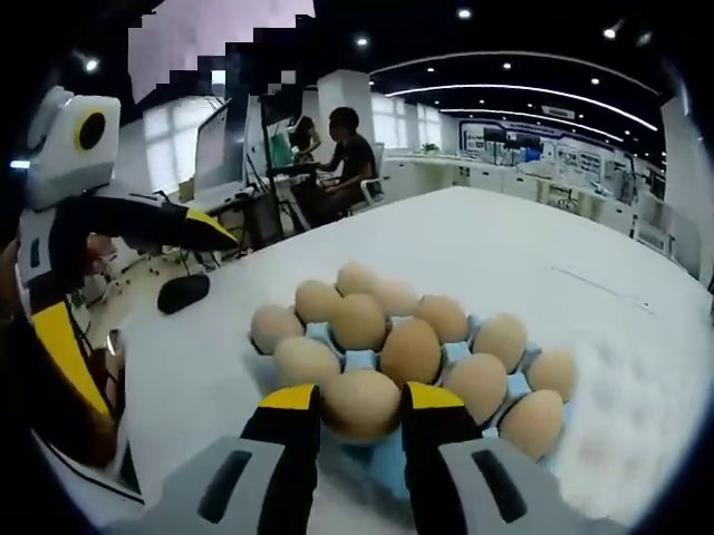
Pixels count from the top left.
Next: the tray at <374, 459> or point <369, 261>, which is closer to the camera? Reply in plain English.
The tray at <374, 459> is closer.

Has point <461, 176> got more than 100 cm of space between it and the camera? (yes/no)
yes

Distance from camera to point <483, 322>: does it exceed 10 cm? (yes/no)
yes

